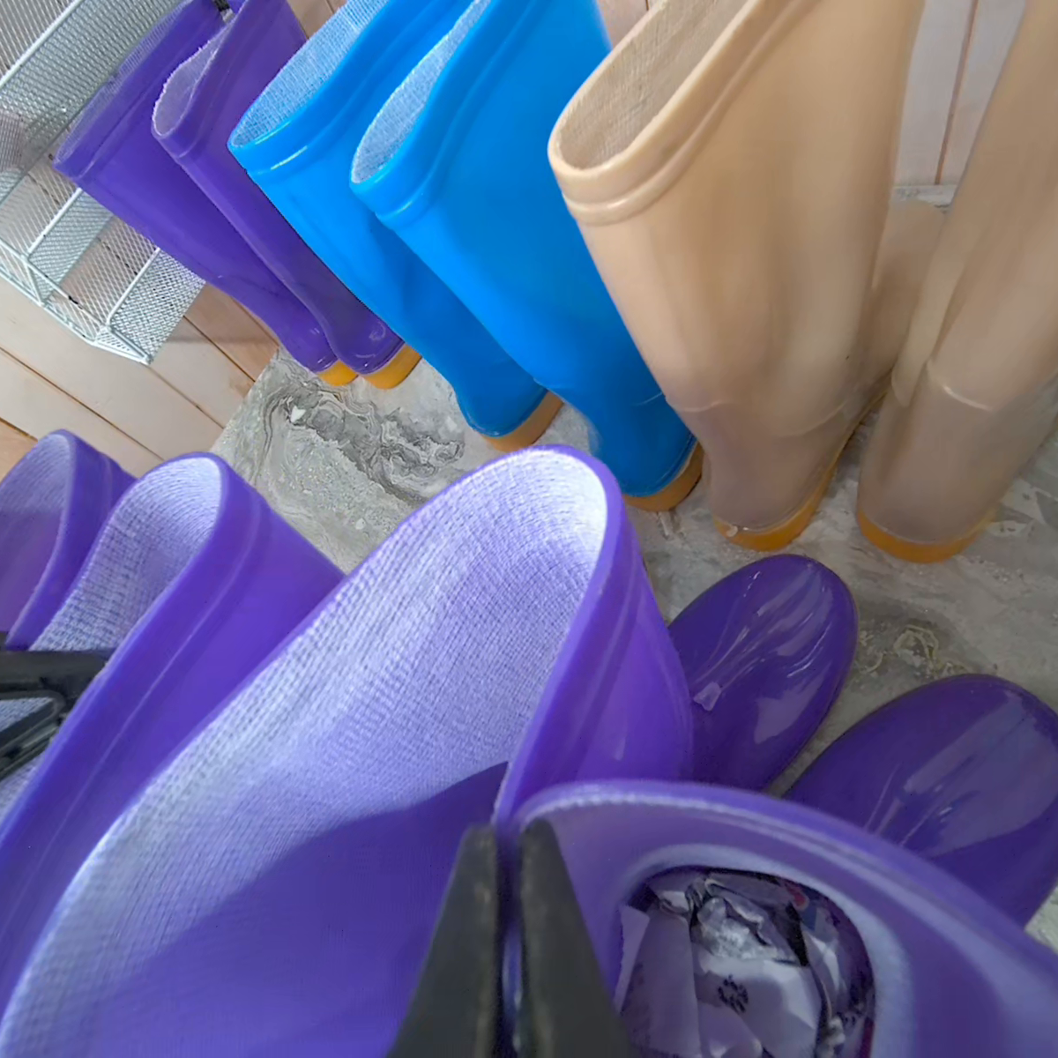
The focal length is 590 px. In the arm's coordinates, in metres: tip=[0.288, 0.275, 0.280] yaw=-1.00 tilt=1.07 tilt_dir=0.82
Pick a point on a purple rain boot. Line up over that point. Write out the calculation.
Purple rain boot: pixel (954, 773)
Where the gripper would land: (515, 859)
Gap right in the image: about 0.104 m
Gap up in the image: about 0.040 m
Image right, in the arm's axes = (cos(yaw), sin(yaw)) = (cos(-1.00), sin(-1.00)) = (0.540, -0.841)
Image up, in the arm's axes = (-sin(yaw), cos(yaw)) = (0.841, 0.540)
Move = gap right * image right + gap up * image up = 0.104 * (0.540, -0.841) + 0.040 * (0.841, 0.540) = (0.090, -0.066) m
Goal = tip + move = (0.288, 0.275) + (0.090, -0.066) = (0.378, 0.209) m
Distance to move = sqrt(0.090^2 + (-0.066)^2) = 0.112 m
Lined up already (within 0.02 m)? 0.112 >= 0.02, so no
